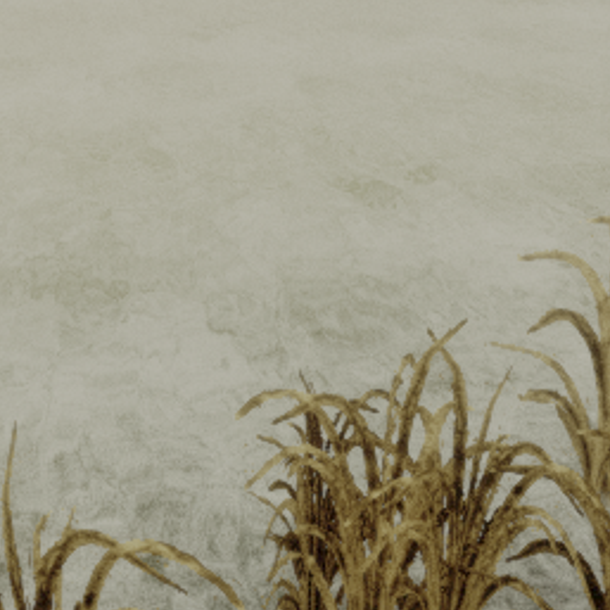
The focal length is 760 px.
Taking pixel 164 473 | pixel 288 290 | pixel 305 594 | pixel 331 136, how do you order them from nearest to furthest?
pixel 305 594 → pixel 164 473 → pixel 288 290 → pixel 331 136

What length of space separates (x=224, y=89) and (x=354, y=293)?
497 centimetres

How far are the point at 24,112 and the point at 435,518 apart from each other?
7.86 meters

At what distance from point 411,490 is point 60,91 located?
326 inches

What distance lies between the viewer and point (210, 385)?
5079 mm

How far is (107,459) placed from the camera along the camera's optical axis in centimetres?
451

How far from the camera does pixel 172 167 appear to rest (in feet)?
25.9

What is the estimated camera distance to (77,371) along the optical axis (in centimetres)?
515

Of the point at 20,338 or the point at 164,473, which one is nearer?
the point at 164,473

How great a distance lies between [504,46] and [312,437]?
1032 centimetres

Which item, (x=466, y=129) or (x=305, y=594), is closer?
(x=305, y=594)

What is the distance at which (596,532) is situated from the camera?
2.73 m

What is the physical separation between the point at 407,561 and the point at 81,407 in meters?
2.51

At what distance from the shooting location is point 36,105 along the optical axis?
9.10m

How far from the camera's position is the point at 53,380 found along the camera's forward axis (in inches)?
199

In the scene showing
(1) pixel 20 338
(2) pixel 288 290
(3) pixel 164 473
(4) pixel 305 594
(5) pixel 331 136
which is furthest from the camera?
(5) pixel 331 136

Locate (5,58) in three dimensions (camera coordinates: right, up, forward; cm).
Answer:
(-445, 366, 1045)

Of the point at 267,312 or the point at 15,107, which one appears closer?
the point at 267,312

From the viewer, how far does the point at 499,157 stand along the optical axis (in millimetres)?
8398

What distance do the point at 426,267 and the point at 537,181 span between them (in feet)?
7.21

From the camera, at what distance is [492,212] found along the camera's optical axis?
7330 millimetres

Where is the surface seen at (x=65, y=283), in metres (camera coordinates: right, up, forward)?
(-1.97, 0.19, 6.04)

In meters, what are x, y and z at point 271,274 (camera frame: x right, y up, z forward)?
(-0.30, 0.28, 6.26)
